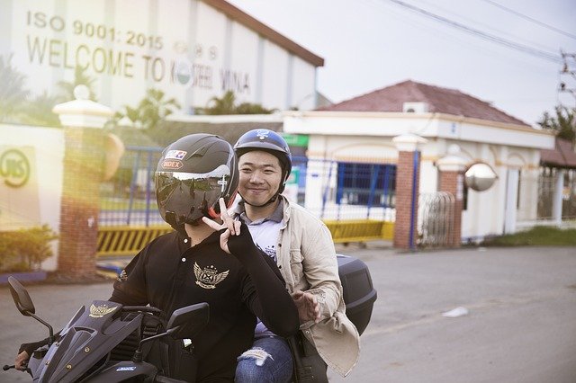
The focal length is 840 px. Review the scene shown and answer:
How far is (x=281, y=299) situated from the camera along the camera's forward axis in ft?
9.60

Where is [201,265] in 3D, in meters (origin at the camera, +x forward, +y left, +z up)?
(3.07, 0.32, -0.27)

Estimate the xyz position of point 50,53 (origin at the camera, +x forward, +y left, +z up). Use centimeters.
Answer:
(3534, 997, 581)

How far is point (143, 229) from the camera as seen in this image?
44.4 ft

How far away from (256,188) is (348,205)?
1637cm

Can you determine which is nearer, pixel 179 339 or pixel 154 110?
pixel 179 339

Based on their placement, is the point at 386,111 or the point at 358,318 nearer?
the point at 358,318

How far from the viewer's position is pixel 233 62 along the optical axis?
168 feet

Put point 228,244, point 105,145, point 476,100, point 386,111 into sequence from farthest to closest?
1. point 476,100
2. point 386,111
3. point 105,145
4. point 228,244

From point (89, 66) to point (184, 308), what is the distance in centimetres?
3679

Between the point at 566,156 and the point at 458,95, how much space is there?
883 centimetres

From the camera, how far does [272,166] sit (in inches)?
154

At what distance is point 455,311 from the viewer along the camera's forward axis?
10.7m

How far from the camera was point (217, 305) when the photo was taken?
121 inches

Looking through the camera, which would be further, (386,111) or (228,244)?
(386,111)

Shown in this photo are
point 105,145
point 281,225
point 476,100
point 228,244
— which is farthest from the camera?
point 476,100

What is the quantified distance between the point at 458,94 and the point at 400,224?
39.2ft

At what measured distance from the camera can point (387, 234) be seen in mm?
20016

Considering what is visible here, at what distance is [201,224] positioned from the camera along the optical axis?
10.1ft

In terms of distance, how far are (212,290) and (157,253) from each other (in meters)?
0.28

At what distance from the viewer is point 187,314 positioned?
2623 millimetres

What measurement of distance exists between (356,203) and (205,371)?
1784 centimetres

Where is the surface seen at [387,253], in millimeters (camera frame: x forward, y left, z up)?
(17922, -2120, -1314)
